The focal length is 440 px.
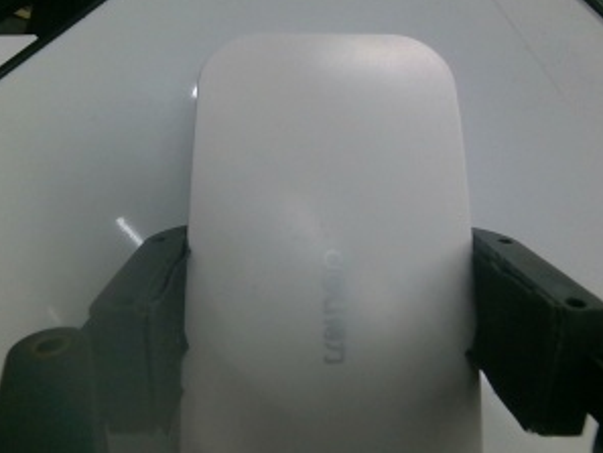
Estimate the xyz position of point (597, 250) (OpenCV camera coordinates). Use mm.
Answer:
(86, 7, 130)

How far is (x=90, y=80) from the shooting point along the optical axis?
12.9cm

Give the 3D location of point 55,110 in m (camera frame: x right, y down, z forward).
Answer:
(-0.072, -0.034, 0.126)

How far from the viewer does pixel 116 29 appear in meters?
0.132

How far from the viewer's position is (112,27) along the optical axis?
0.131m

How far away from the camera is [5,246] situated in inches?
4.73

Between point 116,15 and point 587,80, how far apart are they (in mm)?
149

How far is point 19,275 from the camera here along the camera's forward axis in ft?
0.393

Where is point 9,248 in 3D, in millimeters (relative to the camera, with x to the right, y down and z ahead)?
(-82, 6, 120)

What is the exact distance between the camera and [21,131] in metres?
0.124

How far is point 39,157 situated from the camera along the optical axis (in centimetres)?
12.4

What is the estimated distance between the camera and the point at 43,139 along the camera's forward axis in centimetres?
12.5

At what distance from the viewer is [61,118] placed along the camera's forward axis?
0.126 meters
